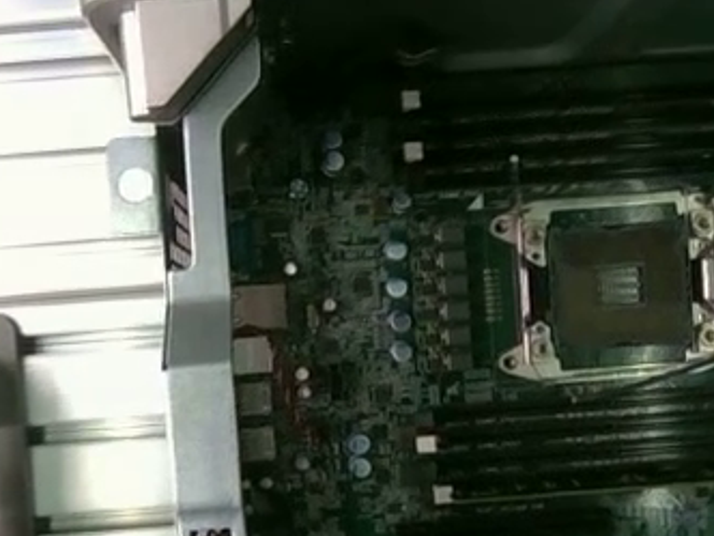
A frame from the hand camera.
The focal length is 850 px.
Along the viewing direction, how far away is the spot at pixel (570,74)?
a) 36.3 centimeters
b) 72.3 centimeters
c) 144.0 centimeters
a) 36.3 centimeters

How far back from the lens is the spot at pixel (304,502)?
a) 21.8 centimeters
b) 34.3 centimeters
b) 34.3 centimeters

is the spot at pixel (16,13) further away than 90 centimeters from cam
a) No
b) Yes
a) No

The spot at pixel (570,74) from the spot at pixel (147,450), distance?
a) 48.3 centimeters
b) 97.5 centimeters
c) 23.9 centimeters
c) 23.9 centimeters

